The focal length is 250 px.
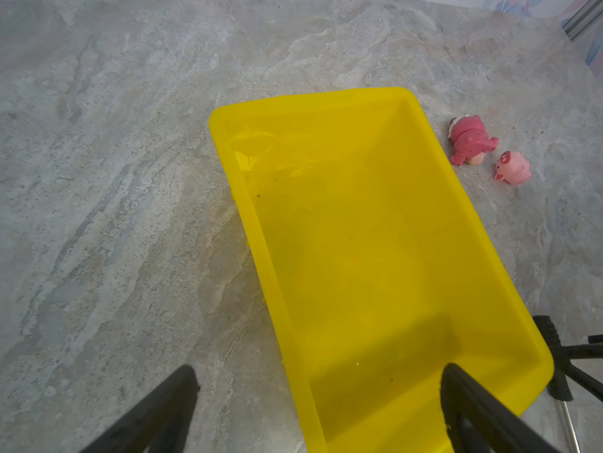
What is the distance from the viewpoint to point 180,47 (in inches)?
11.27

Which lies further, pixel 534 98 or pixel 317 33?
pixel 534 98

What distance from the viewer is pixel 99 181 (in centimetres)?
22.4

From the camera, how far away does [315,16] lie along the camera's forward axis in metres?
0.347

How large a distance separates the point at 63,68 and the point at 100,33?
53 millimetres

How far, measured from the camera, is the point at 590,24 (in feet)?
1.661

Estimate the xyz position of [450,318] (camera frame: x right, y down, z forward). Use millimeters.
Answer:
(143, 82, 230)

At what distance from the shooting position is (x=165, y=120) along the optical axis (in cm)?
25.3

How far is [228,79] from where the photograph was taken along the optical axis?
28.4 cm

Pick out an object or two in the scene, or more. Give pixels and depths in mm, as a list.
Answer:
- bin [354, 235]: 244 mm

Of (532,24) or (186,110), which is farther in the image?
(532,24)

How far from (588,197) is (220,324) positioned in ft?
1.654

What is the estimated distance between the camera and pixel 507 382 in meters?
0.160

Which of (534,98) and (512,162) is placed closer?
(512,162)

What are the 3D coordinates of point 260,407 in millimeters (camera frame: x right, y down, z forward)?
(-29, 124, 187)

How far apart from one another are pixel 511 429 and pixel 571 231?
0.390 m

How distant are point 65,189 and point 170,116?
102 mm

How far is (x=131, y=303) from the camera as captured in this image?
197 mm
